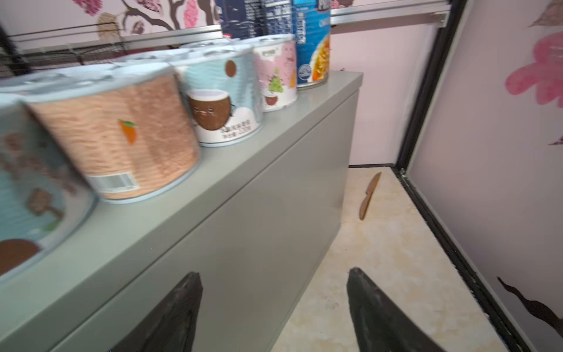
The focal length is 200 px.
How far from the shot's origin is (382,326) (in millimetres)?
67

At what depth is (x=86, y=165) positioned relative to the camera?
0.317 feet

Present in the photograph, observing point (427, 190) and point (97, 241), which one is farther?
point (427, 190)

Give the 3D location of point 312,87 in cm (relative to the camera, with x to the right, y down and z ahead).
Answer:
(5.1, -9.7, 25.6)

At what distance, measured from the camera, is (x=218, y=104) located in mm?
140

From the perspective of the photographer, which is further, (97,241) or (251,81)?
(251,81)

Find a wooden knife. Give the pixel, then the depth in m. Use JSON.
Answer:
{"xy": [369, 195], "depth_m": 0.578}

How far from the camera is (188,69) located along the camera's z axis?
124mm

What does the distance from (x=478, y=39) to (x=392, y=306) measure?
0.614 meters

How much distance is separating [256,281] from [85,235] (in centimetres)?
16.1

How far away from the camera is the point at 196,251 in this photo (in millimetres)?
131

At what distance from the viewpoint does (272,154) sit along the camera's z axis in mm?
169

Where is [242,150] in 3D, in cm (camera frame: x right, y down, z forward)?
(-2.4, -1.2, 15.4)

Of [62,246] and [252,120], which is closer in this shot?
[62,246]

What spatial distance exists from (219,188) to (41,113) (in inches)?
3.40

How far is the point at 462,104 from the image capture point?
18.29 inches

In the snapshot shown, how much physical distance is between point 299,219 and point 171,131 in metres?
0.192

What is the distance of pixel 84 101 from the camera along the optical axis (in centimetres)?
8.6
